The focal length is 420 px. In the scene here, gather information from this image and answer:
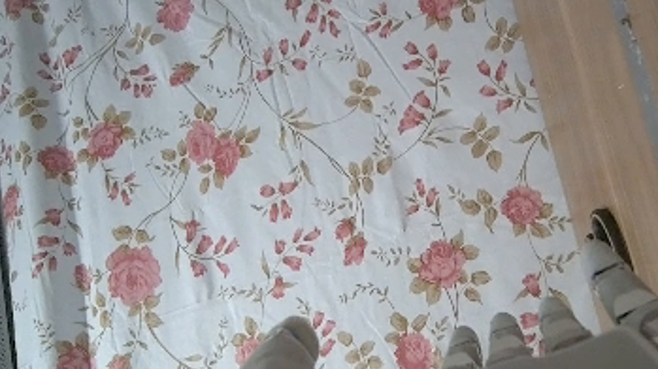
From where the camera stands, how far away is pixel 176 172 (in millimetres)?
686

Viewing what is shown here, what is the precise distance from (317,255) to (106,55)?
47.8 centimetres

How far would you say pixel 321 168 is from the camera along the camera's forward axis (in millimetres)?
600

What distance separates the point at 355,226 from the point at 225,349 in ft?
0.780

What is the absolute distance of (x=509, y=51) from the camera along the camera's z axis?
21.07 inches

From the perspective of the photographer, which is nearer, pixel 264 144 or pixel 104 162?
pixel 264 144

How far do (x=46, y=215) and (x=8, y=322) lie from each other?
0.851 meters

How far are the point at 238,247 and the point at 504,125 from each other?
0.393 meters

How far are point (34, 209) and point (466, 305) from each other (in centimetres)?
68.3

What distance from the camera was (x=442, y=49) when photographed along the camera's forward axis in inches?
22.53

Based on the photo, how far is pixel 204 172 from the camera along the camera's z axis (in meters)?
0.669

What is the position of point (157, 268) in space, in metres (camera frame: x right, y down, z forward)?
(-0.241, 0.116, 0.655)

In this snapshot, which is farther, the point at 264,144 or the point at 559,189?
the point at 264,144

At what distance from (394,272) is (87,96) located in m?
0.564

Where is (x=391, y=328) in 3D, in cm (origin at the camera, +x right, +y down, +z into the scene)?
(7.9, 16.9, 51.1)

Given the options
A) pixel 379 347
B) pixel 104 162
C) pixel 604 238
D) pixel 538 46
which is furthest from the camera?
pixel 104 162

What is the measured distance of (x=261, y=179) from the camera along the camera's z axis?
2.072ft

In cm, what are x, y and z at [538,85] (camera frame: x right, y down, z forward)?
(25.3, -11.0, 48.9)

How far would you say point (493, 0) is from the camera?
22.01 inches

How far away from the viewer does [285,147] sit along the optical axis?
62.9 centimetres

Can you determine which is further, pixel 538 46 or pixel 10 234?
pixel 10 234

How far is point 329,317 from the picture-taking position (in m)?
0.546

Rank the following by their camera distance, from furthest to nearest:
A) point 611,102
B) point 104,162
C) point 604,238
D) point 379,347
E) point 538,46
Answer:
point 104,162 > point 379,347 > point 538,46 > point 604,238 > point 611,102
